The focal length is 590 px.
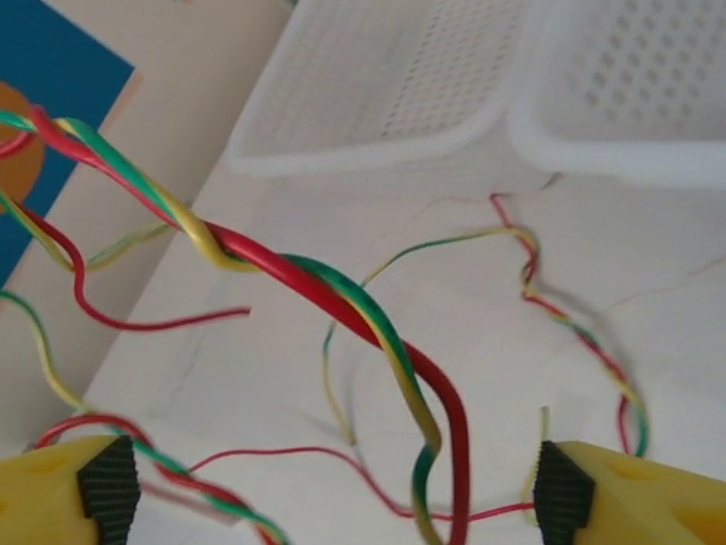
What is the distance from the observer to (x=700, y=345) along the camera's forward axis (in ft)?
0.864

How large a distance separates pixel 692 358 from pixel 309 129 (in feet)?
1.062

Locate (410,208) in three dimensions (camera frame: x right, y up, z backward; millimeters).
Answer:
(35, 48, -437)

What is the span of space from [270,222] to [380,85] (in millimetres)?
168

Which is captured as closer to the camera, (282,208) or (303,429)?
(303,429)

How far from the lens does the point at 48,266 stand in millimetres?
703

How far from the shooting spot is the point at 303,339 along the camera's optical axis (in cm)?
45.3

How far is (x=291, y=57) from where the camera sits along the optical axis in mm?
468

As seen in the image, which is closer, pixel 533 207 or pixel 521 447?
pixel 521 447

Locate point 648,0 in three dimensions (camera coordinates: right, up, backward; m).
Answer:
(0.133, 0.127, -0.274)

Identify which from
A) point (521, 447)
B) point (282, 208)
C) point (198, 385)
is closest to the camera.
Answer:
point (521, 447)

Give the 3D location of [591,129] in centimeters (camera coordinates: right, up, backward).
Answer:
(10.0, 6.2, -25.8)

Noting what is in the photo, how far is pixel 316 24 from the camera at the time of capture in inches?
18.92

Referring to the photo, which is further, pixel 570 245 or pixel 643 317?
pixel 570 245

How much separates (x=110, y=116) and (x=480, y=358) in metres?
0.599

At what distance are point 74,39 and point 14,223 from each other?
0.771 feet

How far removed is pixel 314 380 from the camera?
1.390ft

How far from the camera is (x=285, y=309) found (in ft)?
1.596

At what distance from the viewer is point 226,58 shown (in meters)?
0.800

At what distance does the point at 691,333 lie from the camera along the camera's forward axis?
0.268 m

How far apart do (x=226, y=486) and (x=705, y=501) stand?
1.351ft

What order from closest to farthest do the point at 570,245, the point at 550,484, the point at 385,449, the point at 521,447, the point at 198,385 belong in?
the point at 550,484 < the point at 521,447 < the point at 570,245 < the point at 385,449 < the point at 198,385

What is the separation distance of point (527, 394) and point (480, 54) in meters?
0.273
